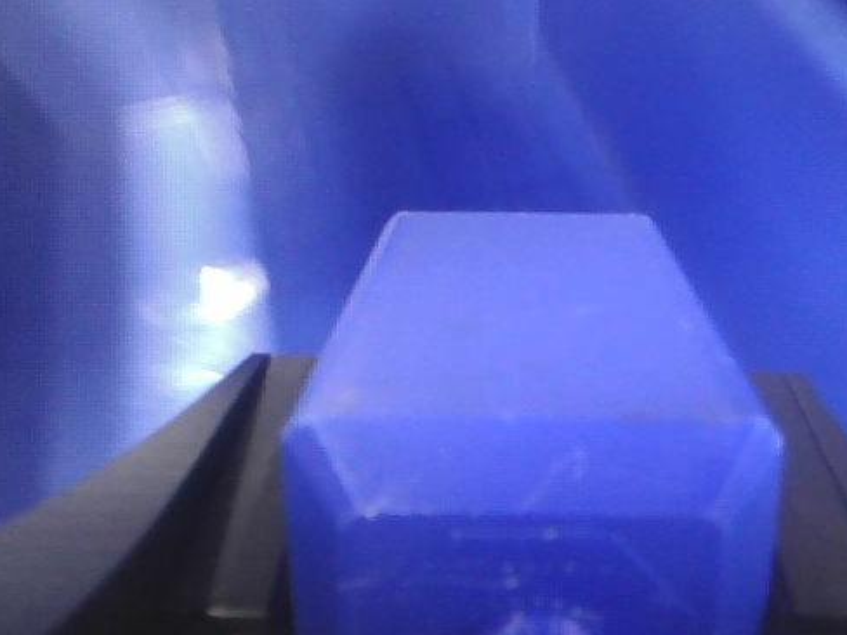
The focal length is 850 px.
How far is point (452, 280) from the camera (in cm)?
10.4
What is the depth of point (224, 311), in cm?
40.5
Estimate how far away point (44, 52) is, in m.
0.447
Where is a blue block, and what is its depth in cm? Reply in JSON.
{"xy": [533, 445], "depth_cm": 7.3}
